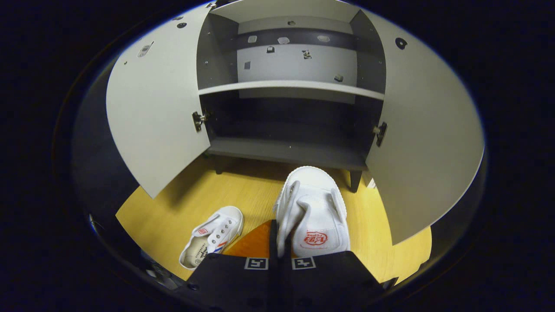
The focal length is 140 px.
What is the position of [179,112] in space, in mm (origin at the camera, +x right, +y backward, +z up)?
(-231, -248, 128)

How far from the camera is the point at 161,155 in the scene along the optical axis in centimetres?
22.3

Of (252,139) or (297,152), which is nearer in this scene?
(297,152)

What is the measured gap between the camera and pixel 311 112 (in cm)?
57.3

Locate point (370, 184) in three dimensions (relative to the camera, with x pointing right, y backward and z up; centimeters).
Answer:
(32.8, -39.9, -9.8)

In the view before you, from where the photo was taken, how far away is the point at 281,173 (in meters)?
0.487

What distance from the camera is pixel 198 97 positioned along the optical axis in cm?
29.5

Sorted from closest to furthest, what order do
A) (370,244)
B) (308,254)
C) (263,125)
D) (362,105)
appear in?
(308,254)
(370,244)
(362,105)
(263,125)

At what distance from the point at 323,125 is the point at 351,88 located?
13.52 inches

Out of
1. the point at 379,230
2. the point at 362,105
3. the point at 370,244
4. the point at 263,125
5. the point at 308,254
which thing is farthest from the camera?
the point at 263,125

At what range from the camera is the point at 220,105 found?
0.418 m

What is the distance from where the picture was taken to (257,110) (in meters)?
0.623

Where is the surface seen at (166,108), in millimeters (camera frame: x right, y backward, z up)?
(-240, -206, 127)

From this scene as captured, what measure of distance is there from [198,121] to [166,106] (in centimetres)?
11.8

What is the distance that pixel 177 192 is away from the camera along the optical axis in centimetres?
39.6

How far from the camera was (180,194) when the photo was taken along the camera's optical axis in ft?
1.274

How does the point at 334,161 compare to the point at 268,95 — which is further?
the point at 268,95

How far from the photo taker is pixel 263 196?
1.307 feet

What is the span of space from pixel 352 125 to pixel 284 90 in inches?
13.19

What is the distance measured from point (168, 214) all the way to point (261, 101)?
64.4cm

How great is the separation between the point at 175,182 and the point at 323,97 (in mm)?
734

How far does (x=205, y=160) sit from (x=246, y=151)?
11.77 inches

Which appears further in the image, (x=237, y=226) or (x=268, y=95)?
(x=268, y=95)
